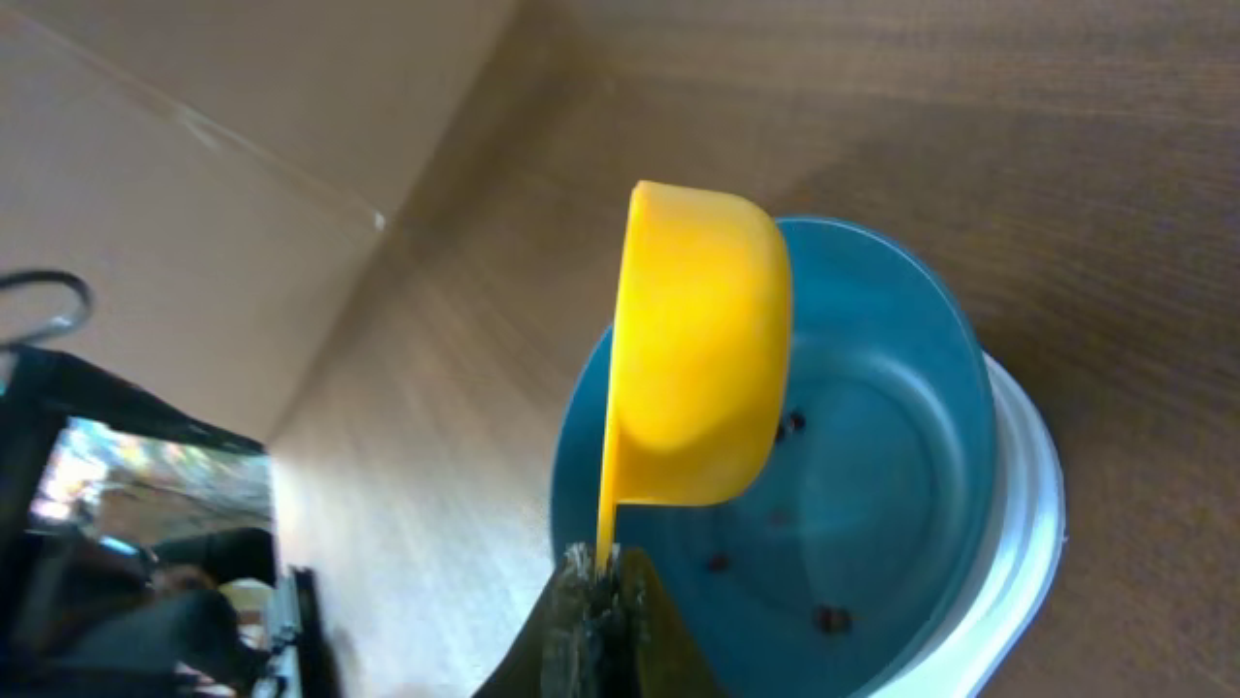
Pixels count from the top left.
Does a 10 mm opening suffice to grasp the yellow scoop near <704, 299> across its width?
no
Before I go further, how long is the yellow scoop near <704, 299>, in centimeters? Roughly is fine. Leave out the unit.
6
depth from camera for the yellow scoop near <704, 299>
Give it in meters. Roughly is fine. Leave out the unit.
0.10
